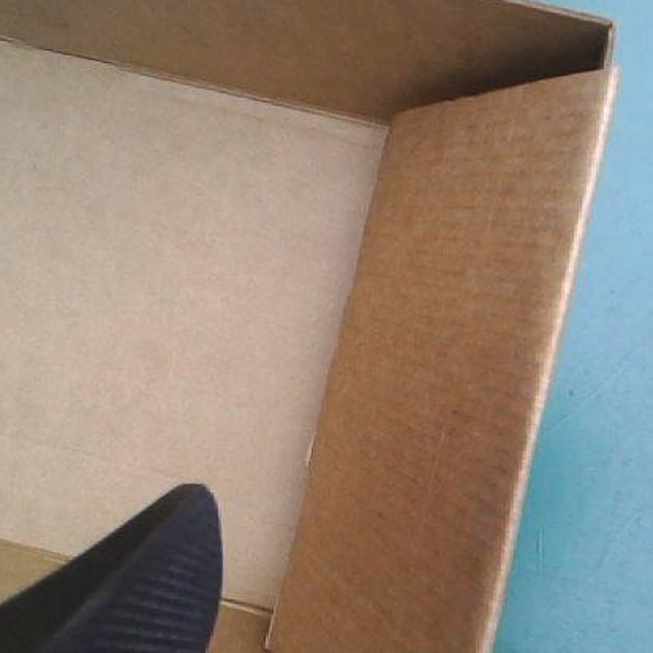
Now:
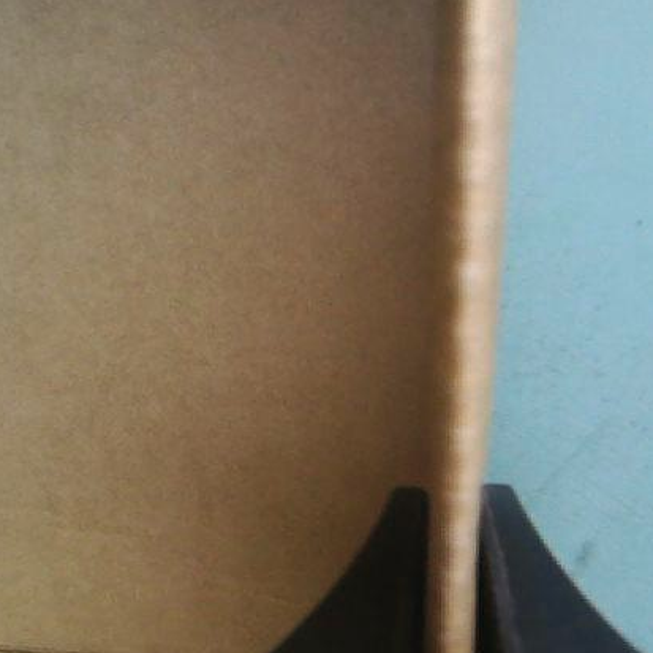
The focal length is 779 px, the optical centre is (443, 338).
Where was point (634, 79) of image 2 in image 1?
out of view
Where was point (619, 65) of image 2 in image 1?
out of view
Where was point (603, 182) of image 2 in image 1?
out of view
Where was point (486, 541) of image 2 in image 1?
on the gripper
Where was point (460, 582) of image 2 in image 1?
moved
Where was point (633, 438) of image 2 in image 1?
out of view
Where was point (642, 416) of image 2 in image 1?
out of view
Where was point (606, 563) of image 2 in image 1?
out of view
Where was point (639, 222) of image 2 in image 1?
out of view
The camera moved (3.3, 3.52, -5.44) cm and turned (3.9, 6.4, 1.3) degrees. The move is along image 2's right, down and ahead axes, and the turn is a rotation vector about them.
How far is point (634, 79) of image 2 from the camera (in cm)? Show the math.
Same point in image 1: out of view, so can't triangulate
Estimated depth ≈ 35.3 cm
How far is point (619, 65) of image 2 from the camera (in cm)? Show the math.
Same point in image 1: out of view, so can't triangulate
Estimated depth ≈ 35.3 cm
